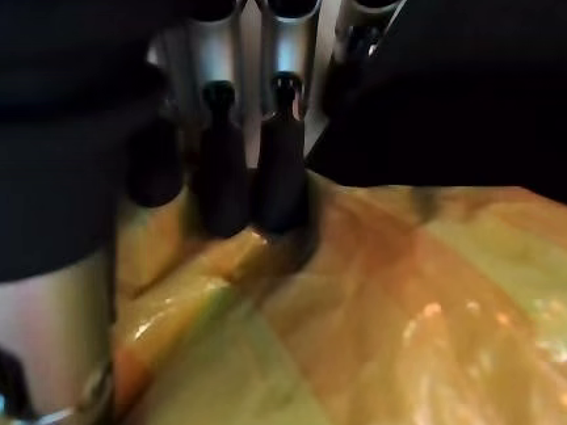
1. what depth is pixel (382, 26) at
About 10.2 cm
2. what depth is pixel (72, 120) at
About 4.3 cm
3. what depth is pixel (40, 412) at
About 6.4 cm
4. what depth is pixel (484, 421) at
About 7.4 cm
